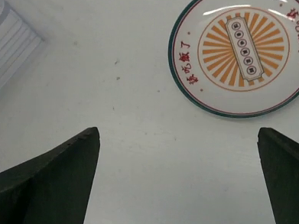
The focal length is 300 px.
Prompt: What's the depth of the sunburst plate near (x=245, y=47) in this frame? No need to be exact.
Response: 40 centimeters.

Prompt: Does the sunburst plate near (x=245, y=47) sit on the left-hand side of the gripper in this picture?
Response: No.

